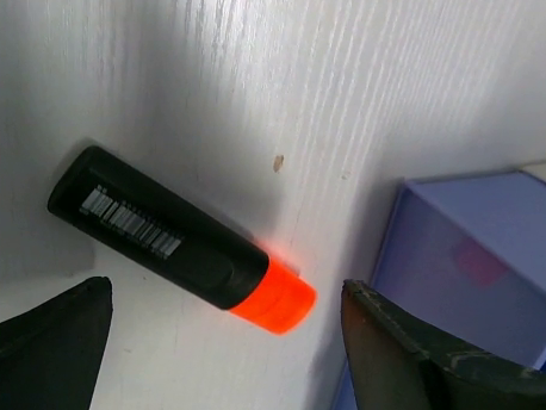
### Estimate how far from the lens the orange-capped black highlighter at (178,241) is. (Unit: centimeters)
14.5 centimeters.

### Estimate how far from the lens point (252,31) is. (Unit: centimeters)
13.6 centimeters.

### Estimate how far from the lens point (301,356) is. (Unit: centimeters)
22.8 centimeters.

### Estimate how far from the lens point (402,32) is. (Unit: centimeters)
15.7 centimeters.

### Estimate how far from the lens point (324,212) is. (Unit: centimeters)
18.4 centimeters.

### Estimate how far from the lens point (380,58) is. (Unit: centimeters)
15.9 centimeters.

